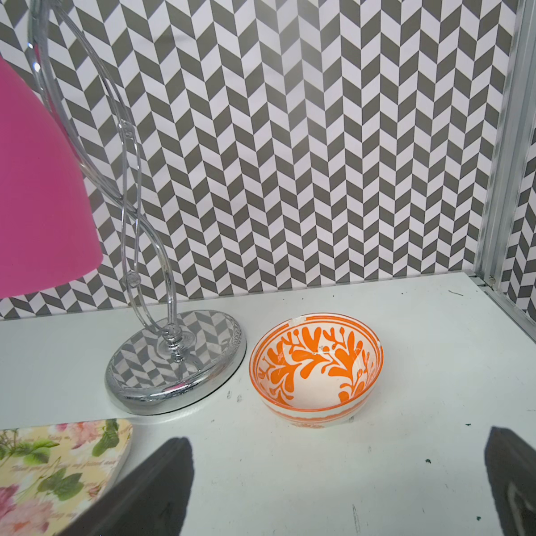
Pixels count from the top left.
Can you tell me how I should move the hand, sideways, vertically and forward or back, to get to the floral tray at (3, 483), in meters? -> left by 0.247 metres, down by 0.148 metres, forward by 0.077 metres
